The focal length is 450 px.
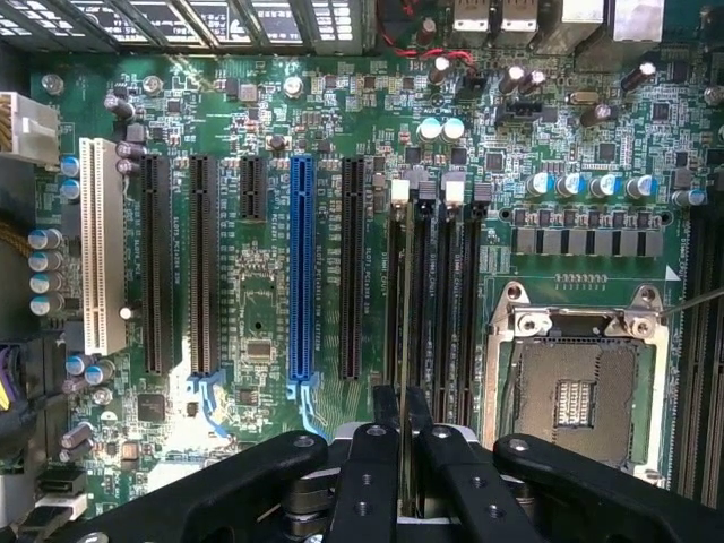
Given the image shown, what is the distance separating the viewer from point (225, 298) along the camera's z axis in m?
0.187

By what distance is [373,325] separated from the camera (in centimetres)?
18.6

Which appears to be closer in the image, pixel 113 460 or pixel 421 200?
pixel 421 200

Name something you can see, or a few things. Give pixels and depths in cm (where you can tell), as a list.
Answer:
- ram [404,341]
- CPU socket [577,396]: 18.7 cm

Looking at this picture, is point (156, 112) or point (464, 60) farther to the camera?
point (156, 112)

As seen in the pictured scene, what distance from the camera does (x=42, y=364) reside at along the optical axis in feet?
0.575

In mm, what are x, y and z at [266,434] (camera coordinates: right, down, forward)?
(-41, 68, 191)

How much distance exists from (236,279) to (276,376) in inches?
1.73

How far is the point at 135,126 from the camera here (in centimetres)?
18.0

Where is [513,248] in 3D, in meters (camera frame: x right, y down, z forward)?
(0.062, -0.012, 0.183)

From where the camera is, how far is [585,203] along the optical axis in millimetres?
182

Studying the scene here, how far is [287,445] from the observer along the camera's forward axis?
102 mm

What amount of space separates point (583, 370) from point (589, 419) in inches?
0.85

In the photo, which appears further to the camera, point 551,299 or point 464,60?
point 551,299

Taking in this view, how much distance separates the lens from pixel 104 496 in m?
0.195

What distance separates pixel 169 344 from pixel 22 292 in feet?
0.212

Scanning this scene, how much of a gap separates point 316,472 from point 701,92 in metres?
0.205

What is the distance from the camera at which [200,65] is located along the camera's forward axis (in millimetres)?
180
